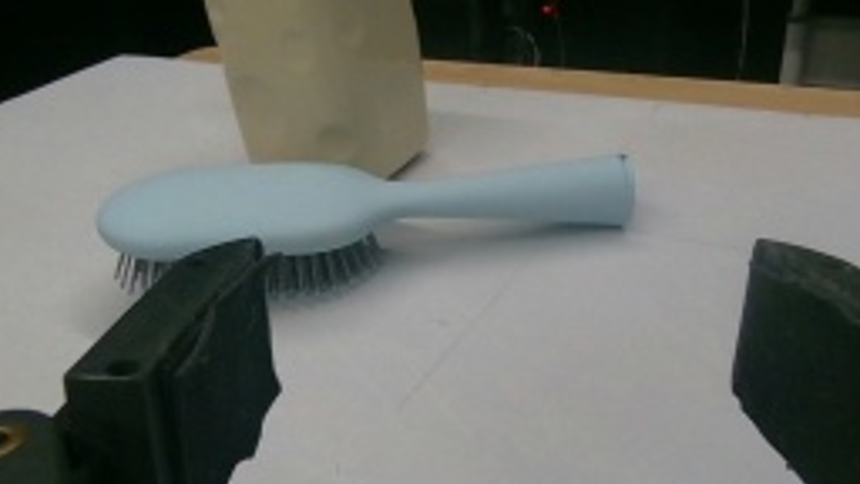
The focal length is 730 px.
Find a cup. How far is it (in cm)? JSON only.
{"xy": [310, 8], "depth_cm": 31.5}
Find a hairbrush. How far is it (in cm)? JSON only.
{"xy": [307, 206], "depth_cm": 28.8}
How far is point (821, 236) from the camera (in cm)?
29.4
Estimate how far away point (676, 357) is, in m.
0.245
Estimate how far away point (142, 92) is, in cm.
57.0
